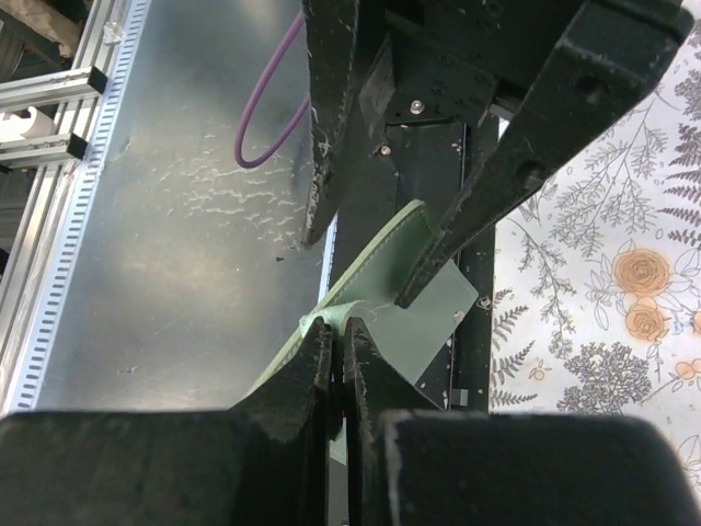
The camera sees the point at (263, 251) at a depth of fifty centimetres.
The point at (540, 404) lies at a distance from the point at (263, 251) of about thirty centimetres.
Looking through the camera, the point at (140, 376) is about fifty centimetres away.
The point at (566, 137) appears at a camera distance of twelve centimetres.
